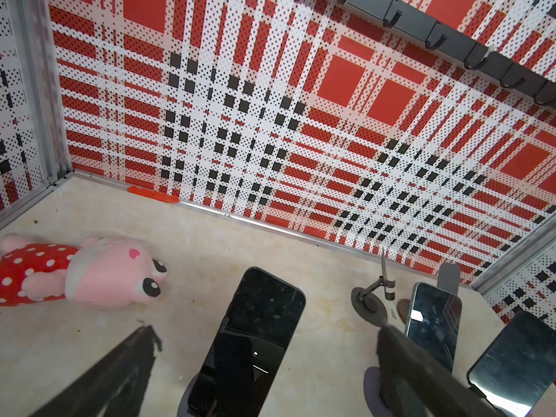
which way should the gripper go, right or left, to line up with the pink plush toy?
Left
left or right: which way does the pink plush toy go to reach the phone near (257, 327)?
Right
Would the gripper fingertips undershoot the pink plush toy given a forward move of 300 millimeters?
No
